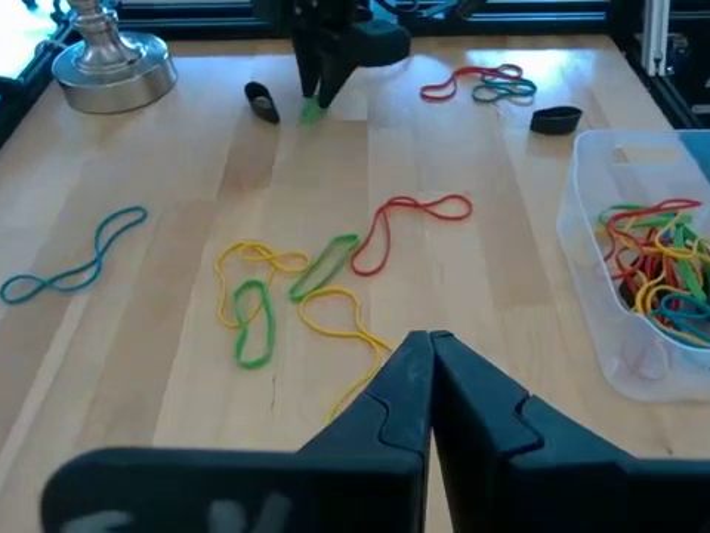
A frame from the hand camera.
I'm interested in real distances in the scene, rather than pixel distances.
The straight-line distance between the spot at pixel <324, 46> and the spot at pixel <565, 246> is 0.294 m.
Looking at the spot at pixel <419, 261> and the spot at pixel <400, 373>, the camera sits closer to the spot at pixel <400, 373>.
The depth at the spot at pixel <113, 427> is 0.311 m.
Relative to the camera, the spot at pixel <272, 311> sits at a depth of 0.364 m.
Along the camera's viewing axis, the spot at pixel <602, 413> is 0.304 m out.
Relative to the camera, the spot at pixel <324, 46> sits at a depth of 0.467 m.
